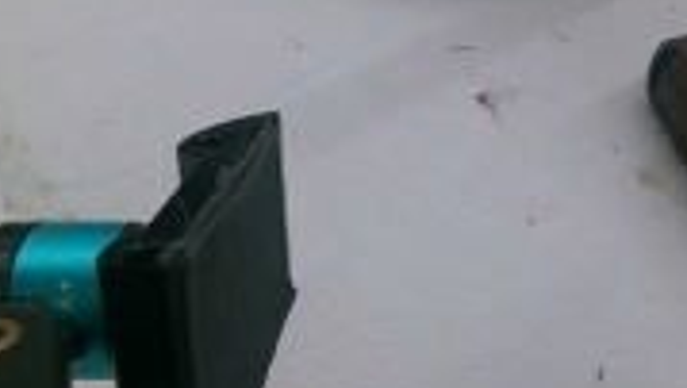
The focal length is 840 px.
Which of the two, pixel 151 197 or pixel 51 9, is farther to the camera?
pixel 51 9

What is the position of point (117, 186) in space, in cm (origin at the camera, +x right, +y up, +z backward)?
(-5.5, 0.2, -21.3)

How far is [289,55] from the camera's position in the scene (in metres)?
0.246

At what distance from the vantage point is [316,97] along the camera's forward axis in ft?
0.772

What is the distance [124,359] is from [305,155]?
0.475 feet

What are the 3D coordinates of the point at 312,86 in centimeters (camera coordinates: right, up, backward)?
(-0.8, 3.1, -23.8)

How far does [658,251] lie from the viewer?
0.205 meters

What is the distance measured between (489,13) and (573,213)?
82mm

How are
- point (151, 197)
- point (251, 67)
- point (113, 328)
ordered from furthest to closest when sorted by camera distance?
point (251, 67), point (151, 197), point (113, 328)

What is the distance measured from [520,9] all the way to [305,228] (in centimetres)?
11.2

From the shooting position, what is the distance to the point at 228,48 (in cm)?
24.7

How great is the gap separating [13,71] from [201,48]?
50 millimetres

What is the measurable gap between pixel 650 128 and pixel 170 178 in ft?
0.437

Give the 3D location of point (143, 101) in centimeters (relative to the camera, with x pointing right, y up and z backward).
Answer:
(-5.3, 2.5, -23.2)

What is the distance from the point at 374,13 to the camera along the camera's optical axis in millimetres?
260

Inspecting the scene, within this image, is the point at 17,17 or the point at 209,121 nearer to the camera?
the point at 209,121

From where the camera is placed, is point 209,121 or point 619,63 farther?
point 619,63

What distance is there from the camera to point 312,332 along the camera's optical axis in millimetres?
188

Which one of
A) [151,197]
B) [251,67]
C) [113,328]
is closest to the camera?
[113,328]

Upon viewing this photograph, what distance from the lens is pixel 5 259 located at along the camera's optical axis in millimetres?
85

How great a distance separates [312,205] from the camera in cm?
21.1

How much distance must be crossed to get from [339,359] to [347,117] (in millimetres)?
74

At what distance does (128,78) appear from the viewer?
237mm
